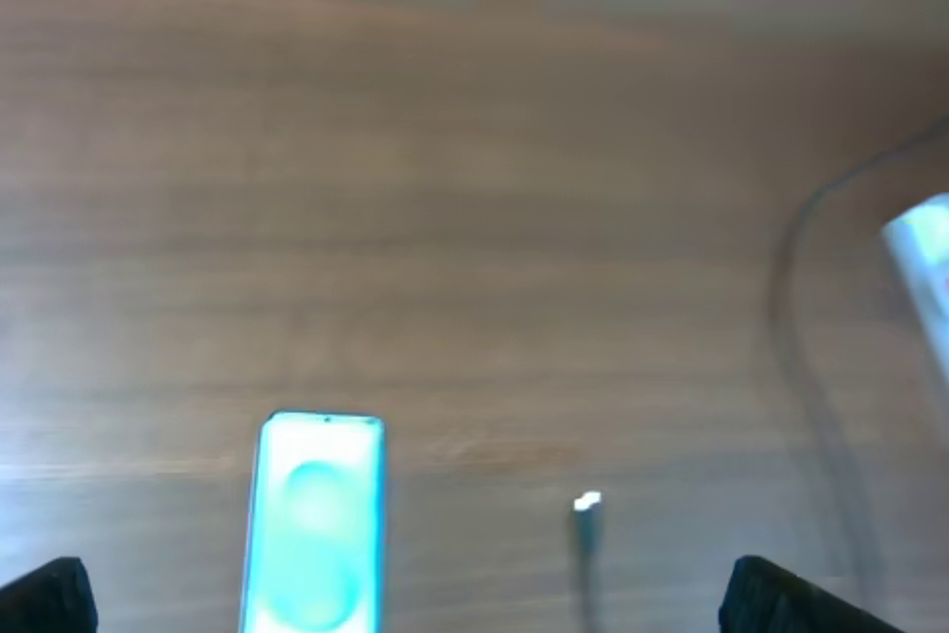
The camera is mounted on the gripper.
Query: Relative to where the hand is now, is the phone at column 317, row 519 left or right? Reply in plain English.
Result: For alignment with the phone at column 317, row 519, the direction of travel is left.
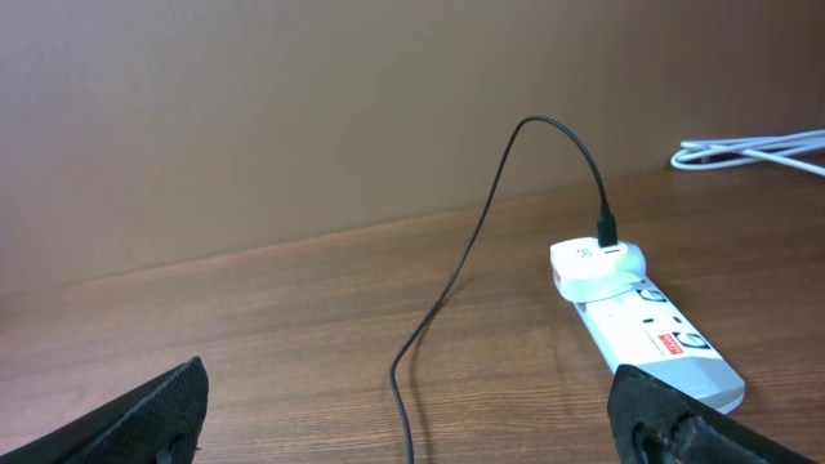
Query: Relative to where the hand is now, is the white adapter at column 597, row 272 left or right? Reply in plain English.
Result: For alignment with the white adapter at column 597, row 272, the direction of travel is right.
